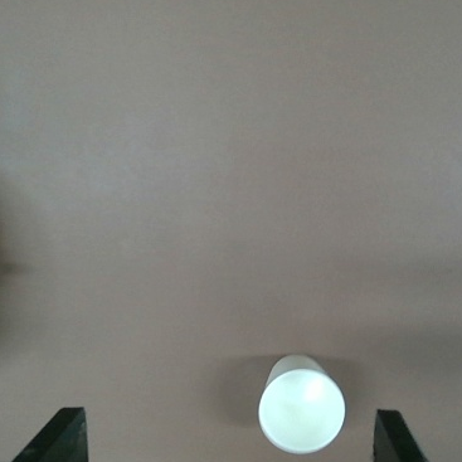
Query: If the fingers spread to 9.5 cm, is the cup too wide for them? (Y/N)
Result: N.
Query: Would the cup have to shift to the right or to the left to be centred horizontally in the shot?
Result: left
